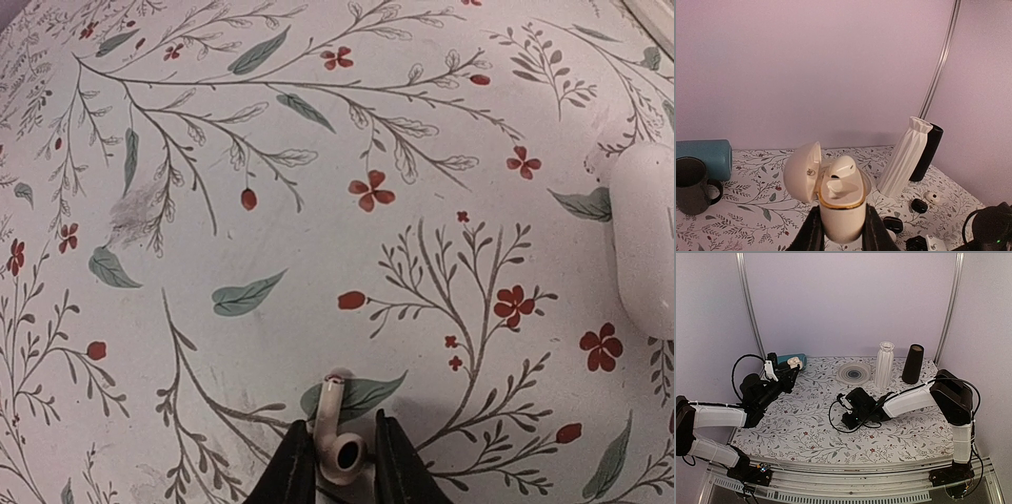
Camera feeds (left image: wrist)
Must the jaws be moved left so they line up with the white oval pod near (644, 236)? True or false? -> false
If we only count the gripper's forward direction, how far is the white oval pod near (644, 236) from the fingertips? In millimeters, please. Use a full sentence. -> Depth-wise, along the approach, the white oval pod near (644, 236) lies in front of the fingers by 11 mm.
